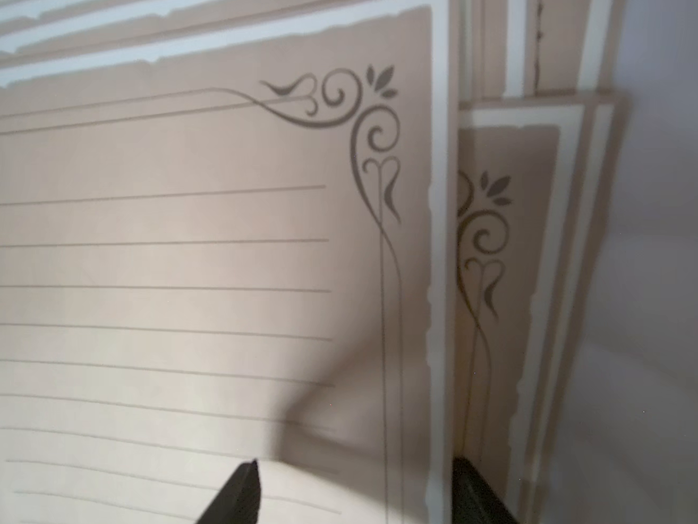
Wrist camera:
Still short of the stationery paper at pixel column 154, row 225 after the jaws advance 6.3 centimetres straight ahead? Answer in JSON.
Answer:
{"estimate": false}
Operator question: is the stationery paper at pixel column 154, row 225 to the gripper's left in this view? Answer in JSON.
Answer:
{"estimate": true}
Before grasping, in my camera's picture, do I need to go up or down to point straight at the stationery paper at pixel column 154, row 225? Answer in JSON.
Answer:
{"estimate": "up"}
